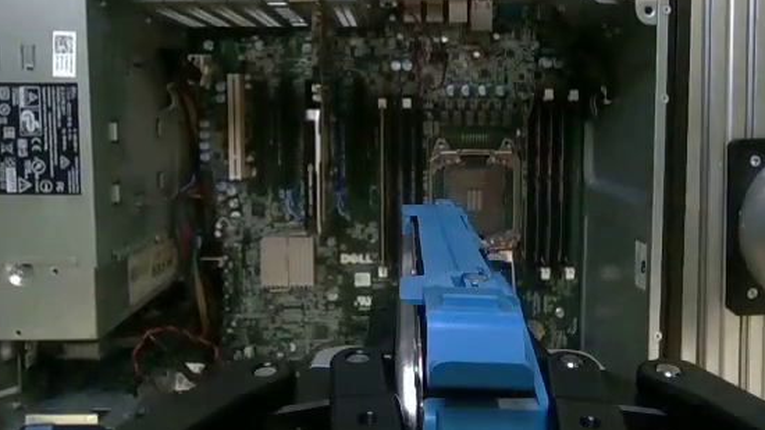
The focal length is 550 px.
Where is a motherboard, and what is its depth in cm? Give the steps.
Location: (443, 138)
Edge pixels: (211, 188), (579, 174)
Size in pixels = √((579 - 211)² + (188 - 174)²) = 368 px
Physical size ≈ 31.0 cm
Distance from the camera = focal length · physical size / size in pixels = 550 · 31.0 / 368 = 46.3 cm
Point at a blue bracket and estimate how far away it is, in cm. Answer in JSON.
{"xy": [479, 349], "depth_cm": 10.6}
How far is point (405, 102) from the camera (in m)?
0.450
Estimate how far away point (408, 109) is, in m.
0.458
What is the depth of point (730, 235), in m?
0.495
